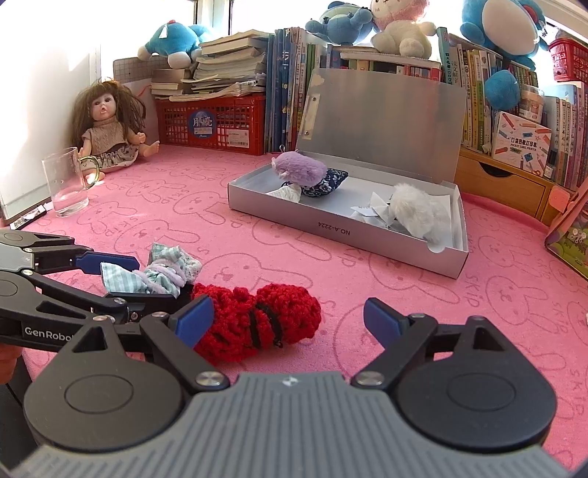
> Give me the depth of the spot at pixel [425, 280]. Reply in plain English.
The estimated depth of the spot at pixel [425, 280] from the camera is 25.0 centimeters.
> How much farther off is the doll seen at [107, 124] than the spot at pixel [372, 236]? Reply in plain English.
Compared with the spot at pixel [372, 236], the doll seen at [107, 124] is farther from the lens by 22.2 centimeters.
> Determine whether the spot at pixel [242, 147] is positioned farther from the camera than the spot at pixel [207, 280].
yes
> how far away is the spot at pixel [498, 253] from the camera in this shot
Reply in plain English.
From the lens, the spot at pixel [498, 253] is about 29.2 centimeters away.
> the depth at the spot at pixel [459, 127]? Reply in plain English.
The distance between the camera and the spot at pixel [459, 127] comes out to 38.5 centimeters.
